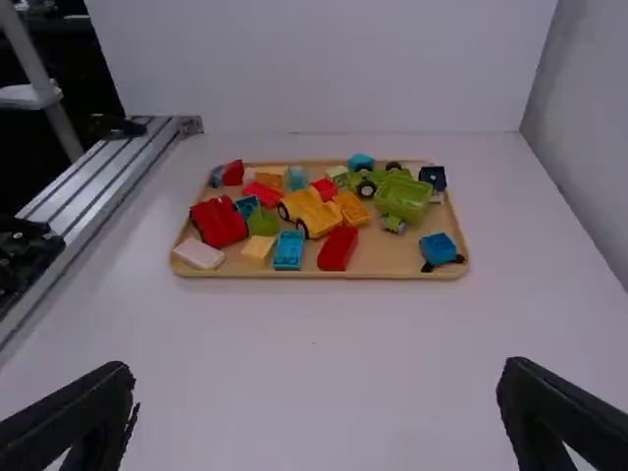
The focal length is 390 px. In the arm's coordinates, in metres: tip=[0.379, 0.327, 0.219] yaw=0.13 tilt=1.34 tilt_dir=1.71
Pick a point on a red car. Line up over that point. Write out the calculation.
Red car: pixel (218, 222)
Spot straight below the gripper: below the image
Gap right in the image ≈ -0.141 m
Gap up in the image ≈ 0.362 m
Image right, in the arm's axes = (cos(yaw), sin(yaw)) = (cos(0.13), sin(0.13)) = (0.992, 0.130)
Image up, in the arm's axes = (-sin(yaw), cos(yaw)) = (-0.130, 0.992)
Move = gap right × image right + gap up × image up = -0.141 × (0.992, 0.130) + 0.362 × (-0.130, 0.992) = (-0.187, 0.341) m
New position = tip + move = (0.379, 0.327) + (-0.187, 0.341) = (0.192, 0.668) m
Length of the move = √((-0.187)² + 0.341²) = 0.389 m
Lined up already (within 0.02 m)? 0.389 ≥ 0.02, so no
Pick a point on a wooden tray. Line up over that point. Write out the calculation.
Wooden tray: pixel (412, 272)
Spot straight below the gripper: below the image
Gap right in the image ≈ 0.106 m
Gap up in the image ≈ 0.285 m
Image right, in the arm's axes = (cos(yaw), sin(yaw)) = (cos(0.13), sin(0.13)) = (0.992, 0.130)
Image up, in the arm's axes = (-sin(yaw), cos(yaw)) = (-0.130, 0.992)
Move = gap right × image right + gap up × image up = 0.106 × (0.992, 0.130) + 0.285 × (-0.130, 0.992) = (0.068, 0.296) m
New position = tip + move = (0.379, 0.327) + (0.068, 0.296) = (0.447, 0.623) m
Length of the move = √(0.068² + 0.296²) = 0.304 m
Lined up already (within 0.02 m)? 0.304 ≥ 0.02, so no
